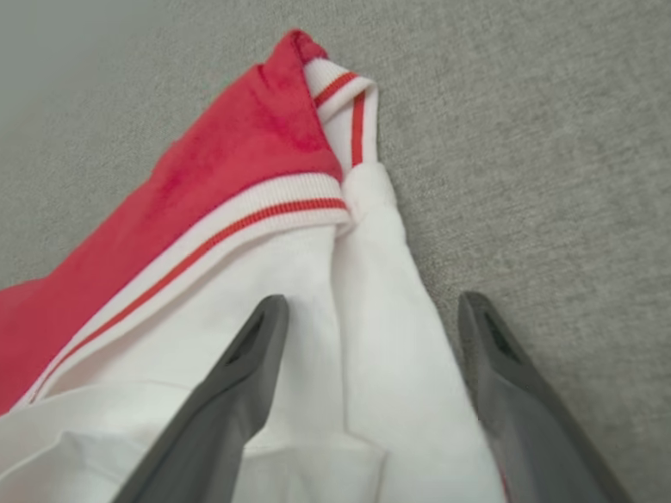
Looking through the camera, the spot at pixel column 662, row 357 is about 71 millimetres away.
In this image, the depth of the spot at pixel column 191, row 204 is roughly 119 millimetres.
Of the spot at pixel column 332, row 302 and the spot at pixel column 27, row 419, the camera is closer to the spot at pixel column 332, row 302.
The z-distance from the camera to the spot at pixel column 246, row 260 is 105 millimetres.
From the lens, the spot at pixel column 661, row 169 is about 79 millimetres away.
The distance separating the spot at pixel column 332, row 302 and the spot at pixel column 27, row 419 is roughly 91 millimetres.
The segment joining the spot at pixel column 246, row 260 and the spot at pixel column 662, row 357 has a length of 88 millimetres.
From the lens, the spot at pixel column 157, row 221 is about 127 millimetres away.
